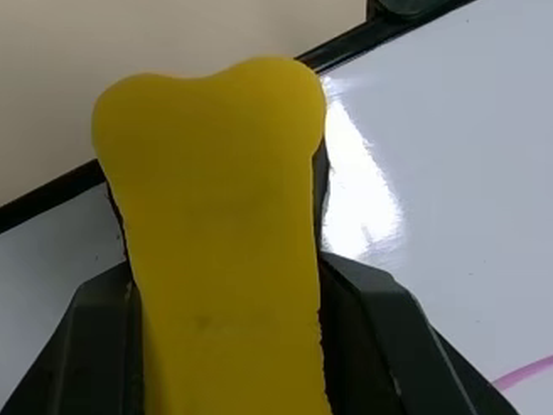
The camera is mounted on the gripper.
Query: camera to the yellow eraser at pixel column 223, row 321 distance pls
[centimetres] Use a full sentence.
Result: Seen from the camera, the yellow eraser at pixel column 223, row 321 lies at a depth of 8.3 centimetres.
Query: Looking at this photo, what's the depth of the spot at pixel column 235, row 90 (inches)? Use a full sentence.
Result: The spot at pixel column 235, row 90 has a depth from the camera of 3.6 inches.
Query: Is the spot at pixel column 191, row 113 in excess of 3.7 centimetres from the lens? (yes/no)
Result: Yes.
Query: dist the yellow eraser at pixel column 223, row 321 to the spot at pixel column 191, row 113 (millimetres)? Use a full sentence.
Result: The yellow eraser at pixel column 223, row 321 and the spot at pixel column 191, row 113 sit about 28 millimetres from each other.
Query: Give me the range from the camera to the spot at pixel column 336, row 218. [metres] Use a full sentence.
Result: Along the camera's viewing axis, the spot at pixel column 336, row 218 is 0.114 metres out.
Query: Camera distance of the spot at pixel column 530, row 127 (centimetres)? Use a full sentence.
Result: Looking through the camera, the spot at pixel column 530, row 127 is about 11.9 centimetres away.
